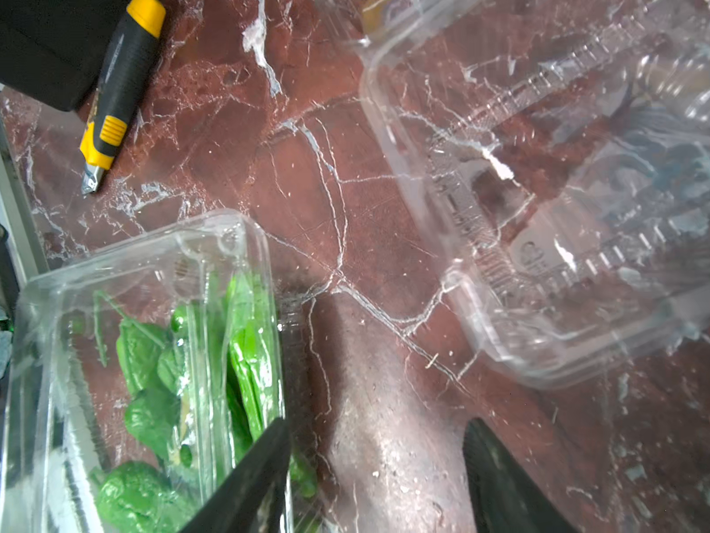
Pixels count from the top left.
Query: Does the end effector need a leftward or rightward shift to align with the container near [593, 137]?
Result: Right.
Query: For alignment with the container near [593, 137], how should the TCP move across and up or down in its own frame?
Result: 10.6 cm right / 7.3 cm up.
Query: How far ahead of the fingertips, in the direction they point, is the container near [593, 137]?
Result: Approx. 9.4 cm.
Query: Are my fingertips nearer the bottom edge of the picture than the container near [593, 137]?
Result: Yes.
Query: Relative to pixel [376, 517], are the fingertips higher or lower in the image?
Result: Higher.
